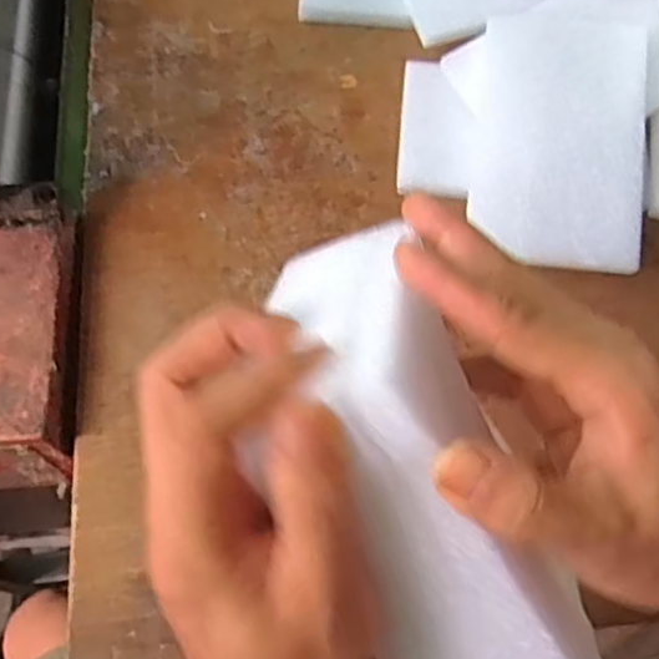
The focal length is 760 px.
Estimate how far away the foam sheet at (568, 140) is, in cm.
50.4
